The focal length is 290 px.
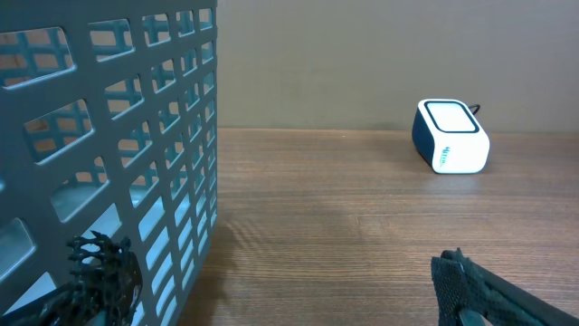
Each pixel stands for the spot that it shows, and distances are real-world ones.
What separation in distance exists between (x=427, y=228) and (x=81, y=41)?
37.9 cm

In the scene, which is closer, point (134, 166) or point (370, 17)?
point (134, 166)

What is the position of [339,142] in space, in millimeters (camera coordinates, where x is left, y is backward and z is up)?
(-96, -571, 41)

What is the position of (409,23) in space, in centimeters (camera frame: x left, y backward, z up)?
(-21.6, -52.8, 25.5)

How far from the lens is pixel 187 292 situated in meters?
0.251

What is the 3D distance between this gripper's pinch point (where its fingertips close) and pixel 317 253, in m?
0.243

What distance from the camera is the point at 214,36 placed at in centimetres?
23.1

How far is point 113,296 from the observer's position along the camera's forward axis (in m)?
0.080

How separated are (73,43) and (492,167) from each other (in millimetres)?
581

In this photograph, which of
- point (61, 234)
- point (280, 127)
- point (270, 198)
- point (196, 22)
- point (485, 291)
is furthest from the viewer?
point (280, 127)

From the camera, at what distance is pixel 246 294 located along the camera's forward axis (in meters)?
0.281

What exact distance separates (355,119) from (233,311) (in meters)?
0.463

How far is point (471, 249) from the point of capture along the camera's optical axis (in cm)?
33.5

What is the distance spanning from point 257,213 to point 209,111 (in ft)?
0.582

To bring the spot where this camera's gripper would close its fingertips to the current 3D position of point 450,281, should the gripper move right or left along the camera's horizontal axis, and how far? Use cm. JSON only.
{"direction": "right", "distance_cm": 4.9}

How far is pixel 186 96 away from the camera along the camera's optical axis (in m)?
0.215

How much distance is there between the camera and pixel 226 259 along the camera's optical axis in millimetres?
317

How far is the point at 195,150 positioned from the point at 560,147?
698 millimetres

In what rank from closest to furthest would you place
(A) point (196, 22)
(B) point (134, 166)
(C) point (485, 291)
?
(C) point (485, 291) < (B) point (134, 166) < (A) point (196, 22)

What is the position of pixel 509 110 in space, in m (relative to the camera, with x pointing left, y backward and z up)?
(-0.459, -0.607, 0.110)

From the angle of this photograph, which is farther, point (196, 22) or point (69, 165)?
point (196, 22)

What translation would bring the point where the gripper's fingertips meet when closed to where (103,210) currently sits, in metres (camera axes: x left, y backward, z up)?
(0.074, -0.021, 0.015)

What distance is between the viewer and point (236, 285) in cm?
28.9

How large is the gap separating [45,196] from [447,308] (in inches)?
4.99

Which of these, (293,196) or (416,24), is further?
(416,24)

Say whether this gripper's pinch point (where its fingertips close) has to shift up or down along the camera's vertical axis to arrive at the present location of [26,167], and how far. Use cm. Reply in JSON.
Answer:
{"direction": "up", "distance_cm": 3.3}

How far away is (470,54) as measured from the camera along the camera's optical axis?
1.813 ft
